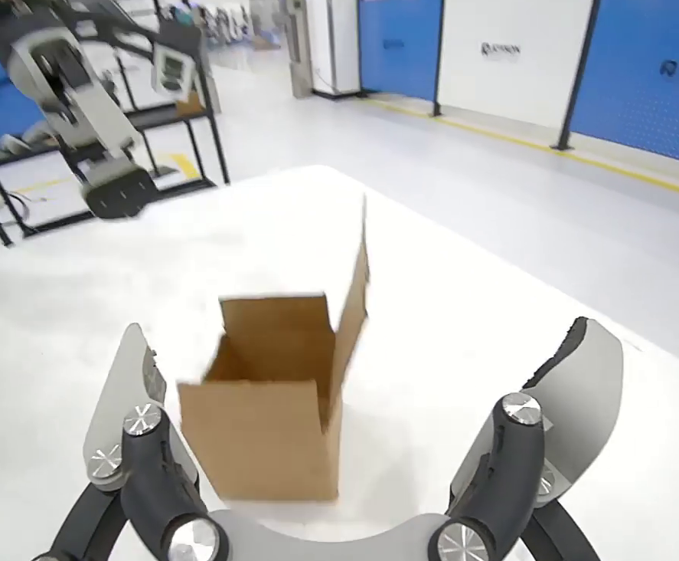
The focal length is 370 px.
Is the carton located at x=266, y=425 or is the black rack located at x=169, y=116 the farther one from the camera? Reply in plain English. The black rack, it's more distant.
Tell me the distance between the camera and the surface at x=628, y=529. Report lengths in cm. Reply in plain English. 20.5 cm or so.
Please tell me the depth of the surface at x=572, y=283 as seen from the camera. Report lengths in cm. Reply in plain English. 147.9 cm.
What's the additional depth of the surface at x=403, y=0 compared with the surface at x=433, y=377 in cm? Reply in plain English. My estimate is 280.2 cm.
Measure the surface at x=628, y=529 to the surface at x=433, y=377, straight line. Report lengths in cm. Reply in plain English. I get 15.8 cm.
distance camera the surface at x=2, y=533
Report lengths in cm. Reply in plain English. 22.4 cm.
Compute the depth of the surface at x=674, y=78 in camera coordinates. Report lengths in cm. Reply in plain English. 188.6 cm or so.
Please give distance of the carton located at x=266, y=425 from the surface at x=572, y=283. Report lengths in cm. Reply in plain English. About 161.2 cm.
